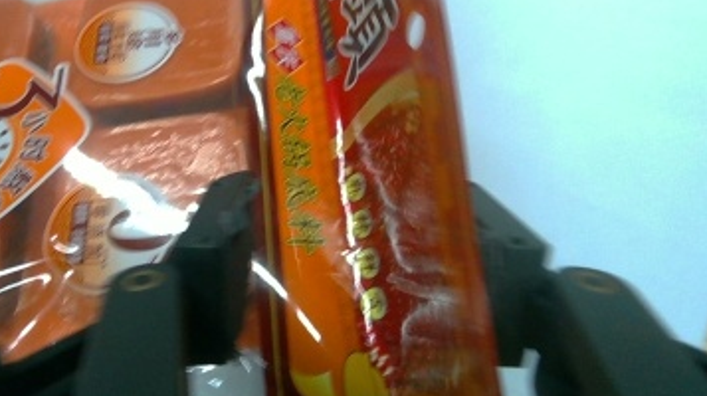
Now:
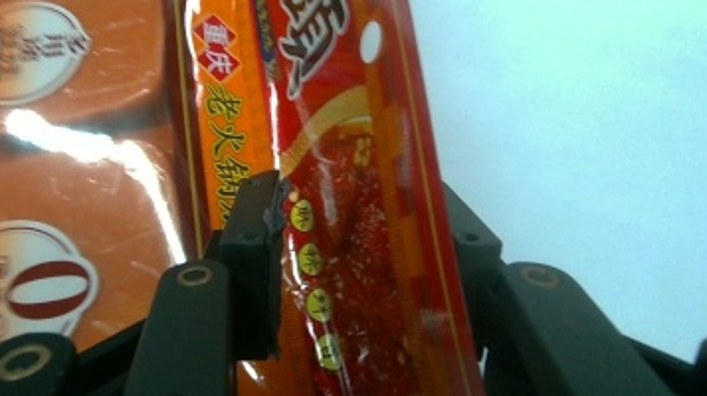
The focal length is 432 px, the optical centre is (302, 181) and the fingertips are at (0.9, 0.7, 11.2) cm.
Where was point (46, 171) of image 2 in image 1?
[143, 135]
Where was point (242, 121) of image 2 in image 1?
[304, 108]
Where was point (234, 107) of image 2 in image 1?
[298, 96]
